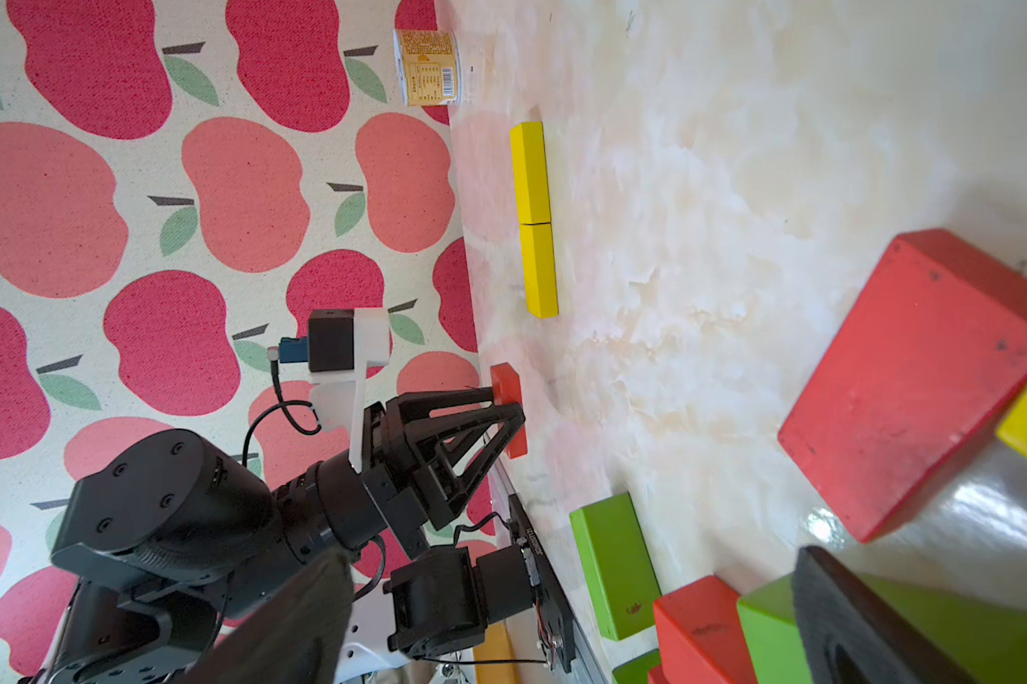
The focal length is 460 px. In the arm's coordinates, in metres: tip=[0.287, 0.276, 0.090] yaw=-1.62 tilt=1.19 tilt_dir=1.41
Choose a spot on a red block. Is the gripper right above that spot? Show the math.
Red block: pixel (950, 329)
Where the gripper would land: (812, 490)
Offset right in the picture ≈ 0.020 m
Offset up in the picture ≈ 0.049 m
Picture right, in the arm's axes = (cos(yaw), sin(yaw)) = (cos(-1.62), sin(-1.62)) = (-0.049, -0.999)
Picture up, in the arm's axes = (-sin(yaw), cos(yaw)) = (0.999, -0.049)
Move = offset right × picture right + offset up × picture up = 0.020 × (-0.049, -0.999) + 0.049 × (0.999, -0.049) = (0.048, -0.022) m
Goal = tip + move = (0.287, 0.276) + (0.048, -0.022) = (0.335, 0.254) m
Distance to move = √(0.048² + (-0.022)²) = 0.053 m
Lined up (within 0.02 m)? 0.053 ≥ 0.02, so no
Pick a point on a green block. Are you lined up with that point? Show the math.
Green block: pixel (606, 529)
Where the gripper would land: (812, 490)
Offset right in the picture ≈ -0.107 m
Offset up in the picture ≈ -0.108 m
Picture right, in the arm's axes = (cos(yaw), sin(yaw)) = (cos(-1.62), sin(-1.62)) = (-0.049, -0.999)
Picture up, in the arm's axes = (-sin(yaw), cos(yaw)) = (0.999, -0.049)
Move = offset right × picture right + offset up × picture up = -0.107 × (-0.049, -0.999) + (-0.108) × (0.999, -0.049) = (-0.103, 0.112) m
Goal = tip + move = (0.287, 0.276) + (-0.103, 0.112) = (0.184, 0.388) m
Distance to move = √((-0.103)² + 0.112²) = 0.152 m
Lined up (within 0.02 m)? 0.152 ≥ 0.02, so no
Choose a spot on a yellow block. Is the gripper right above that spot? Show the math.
Yellow block: pixel (528, 133)
Where the gripper would land: (812, 490)
Offset right in the picture ≈ -0.235 m
Offset up in the picture ≈ 0.077 m
Picture right, in the arm's axes = (cos(yaw), sin(yaw)) = (cos(-1.62), sin(-1.62)) = (-0.049, -0.999)
Picture up, in the arm's axes = (-sin(yaw), cos(yaw)) = (0.999, -0.049)
Move = offset right × picture right + offset up × picture up = -0.235 × (-0.049, -0.999) + 0.077 × (0.999, -0.049) = (0.088, 0.231) m
Goal = tip + move = (0.287, 0.276) + (0.088, 0.231) = (0.375, 0.507) m
Distance to move = √(0.088² + 0.231²) = 0.247 m
Lined up (within 0.02 m)? 0.247 ≥ 0.02, so no
